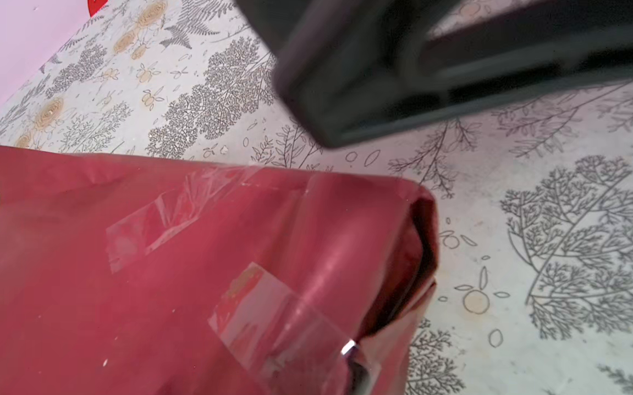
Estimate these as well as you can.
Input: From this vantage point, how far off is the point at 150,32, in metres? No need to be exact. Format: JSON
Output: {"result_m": 0.36}
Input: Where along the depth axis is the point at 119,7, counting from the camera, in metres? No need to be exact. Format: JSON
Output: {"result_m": 0.42}
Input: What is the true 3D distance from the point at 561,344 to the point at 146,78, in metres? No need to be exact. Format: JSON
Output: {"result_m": 0.33}
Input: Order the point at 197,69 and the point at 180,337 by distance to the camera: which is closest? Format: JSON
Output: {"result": "point at 180,337"}
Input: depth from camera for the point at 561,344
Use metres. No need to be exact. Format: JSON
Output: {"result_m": 0.15}
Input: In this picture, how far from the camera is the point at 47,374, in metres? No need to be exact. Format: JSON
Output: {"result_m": 0.11}
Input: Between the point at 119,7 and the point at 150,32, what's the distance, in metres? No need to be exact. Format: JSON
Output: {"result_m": 0.10}
